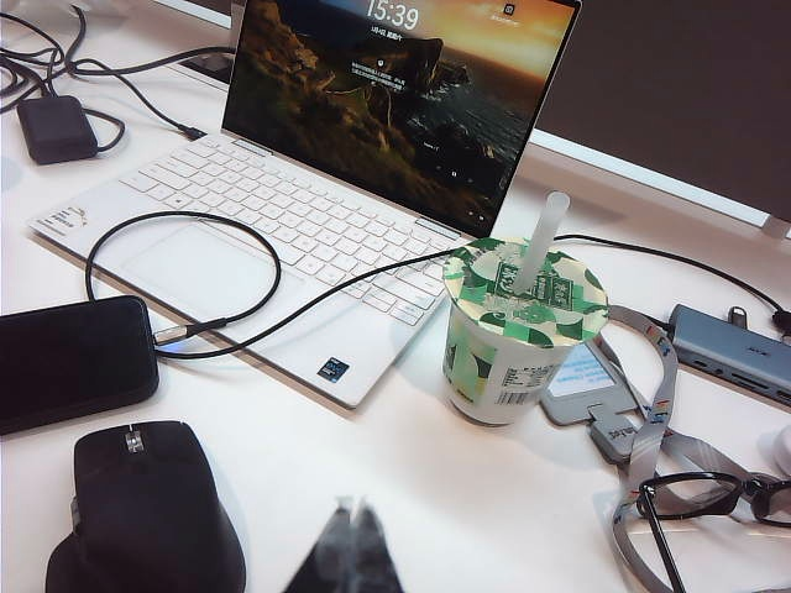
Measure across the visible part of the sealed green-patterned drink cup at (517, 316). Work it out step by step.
Actual span ≈ 10.1 cm
Edge pixels: (443, 360), (591, 273)
Apparent span = sqrt((591 - 443)^2 + (360 - 273)^2) = 172 px
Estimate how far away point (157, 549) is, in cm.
23.7
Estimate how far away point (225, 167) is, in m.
0.520
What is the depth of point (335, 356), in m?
0.370
